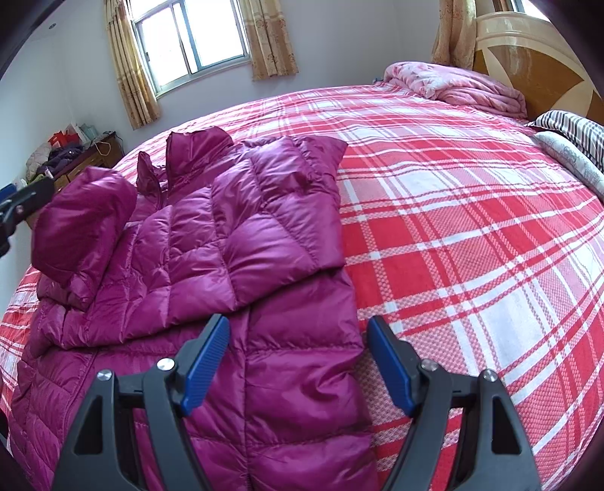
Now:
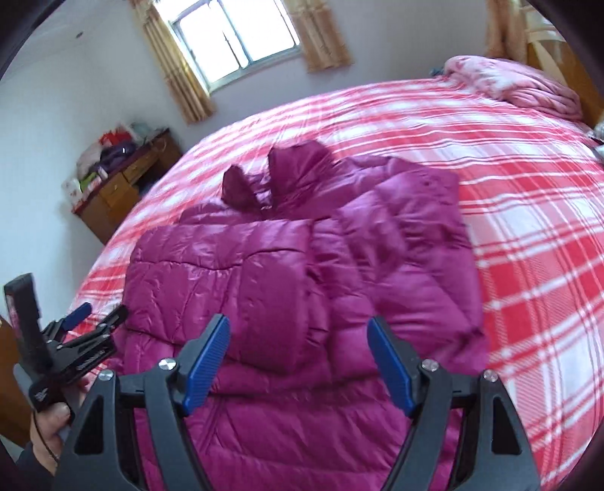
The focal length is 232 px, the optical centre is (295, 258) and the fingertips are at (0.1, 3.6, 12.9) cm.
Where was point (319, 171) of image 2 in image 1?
[214, 154]
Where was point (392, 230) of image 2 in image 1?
[251, 186]
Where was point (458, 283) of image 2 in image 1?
[305, 222]
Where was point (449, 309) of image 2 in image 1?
[288, 247]
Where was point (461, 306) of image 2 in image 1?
[303, 244]
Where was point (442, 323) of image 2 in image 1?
[277, 261]
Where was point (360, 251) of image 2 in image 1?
[219, 208]
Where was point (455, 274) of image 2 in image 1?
[303, 214]
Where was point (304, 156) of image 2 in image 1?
[200, 139]
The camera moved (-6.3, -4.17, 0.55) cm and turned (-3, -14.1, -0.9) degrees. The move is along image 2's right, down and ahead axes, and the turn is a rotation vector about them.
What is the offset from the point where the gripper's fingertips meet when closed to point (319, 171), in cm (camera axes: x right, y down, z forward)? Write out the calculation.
Same point in image 1: (214, 154)
Lens distortion: too large to triangulate
Estimated depth ≈ 26.3 cm
Right of the camera ≈ 2.9 cm
Down from the camera ≈ -10.3 cm
Offset = (right, down, depth) - fingertips = (2.9, -10.3, 26.3) - (0.1, 3.6, 12.9) = (2.8, -13.9, 13.4) cm
Between the fingers? no
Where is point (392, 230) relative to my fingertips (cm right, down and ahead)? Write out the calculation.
Same point in image 1: (251, 186)
Lens distortion: too large to triangulate
Estimated depth ≈ 15.8 cm
Right of the camera ≈ 7.1 cm
Down from the camera ≈ -2.0 cm
Offset = (right, down, depth) - fingertips = (7.1, -2.0, 15.8) - (0.1, 3.6, 12.9) = (7.0, -5.6, 2.9) cm
Between the fingers? no
